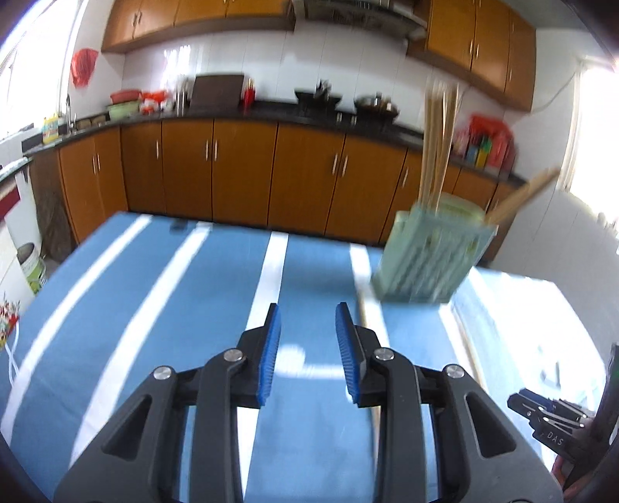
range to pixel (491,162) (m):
1.36
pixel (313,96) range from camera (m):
1.18
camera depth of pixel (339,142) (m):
1.20
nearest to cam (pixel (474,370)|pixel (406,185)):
pixel (474,370)
